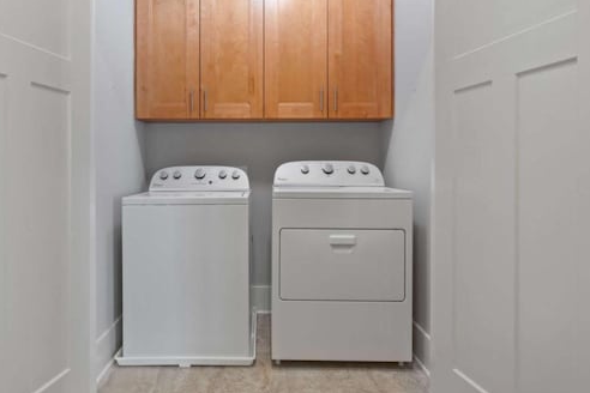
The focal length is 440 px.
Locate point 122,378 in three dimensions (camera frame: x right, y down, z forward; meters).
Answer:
(-0.77, 0.81, 1.98)

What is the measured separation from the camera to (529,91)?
1.13 metres

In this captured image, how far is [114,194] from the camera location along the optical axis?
2.15 metres

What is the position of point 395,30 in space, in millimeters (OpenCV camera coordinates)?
(563, -943, 2510)

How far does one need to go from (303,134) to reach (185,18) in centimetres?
102

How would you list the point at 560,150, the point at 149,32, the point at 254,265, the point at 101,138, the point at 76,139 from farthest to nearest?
1. the point at 254,265
2. the point at 149,32
3. the point at 101,138
4. the point at 76,139
5. the point at 560,150

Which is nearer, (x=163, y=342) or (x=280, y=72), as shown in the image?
(x=163, y=342)

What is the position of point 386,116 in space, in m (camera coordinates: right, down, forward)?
(0.52, -0.46, 2.58)

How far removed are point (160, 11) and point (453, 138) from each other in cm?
182

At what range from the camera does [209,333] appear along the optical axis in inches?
83.4

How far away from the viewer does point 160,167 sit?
9.29 feet

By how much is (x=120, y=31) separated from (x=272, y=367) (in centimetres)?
186

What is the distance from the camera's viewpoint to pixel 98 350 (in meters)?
1.93

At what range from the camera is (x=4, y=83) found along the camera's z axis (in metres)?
1.05

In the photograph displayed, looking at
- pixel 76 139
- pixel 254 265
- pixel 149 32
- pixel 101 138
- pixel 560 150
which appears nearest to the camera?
pixel 560 150

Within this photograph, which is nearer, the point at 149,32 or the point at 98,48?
the point at 98,48

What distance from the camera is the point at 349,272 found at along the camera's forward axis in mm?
2124

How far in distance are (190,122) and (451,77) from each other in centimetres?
181

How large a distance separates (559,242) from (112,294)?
191 cm

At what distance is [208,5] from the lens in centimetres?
244

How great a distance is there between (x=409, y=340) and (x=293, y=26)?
1765 millimetres

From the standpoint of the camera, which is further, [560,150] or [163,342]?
[163,342]

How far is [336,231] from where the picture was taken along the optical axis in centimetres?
211
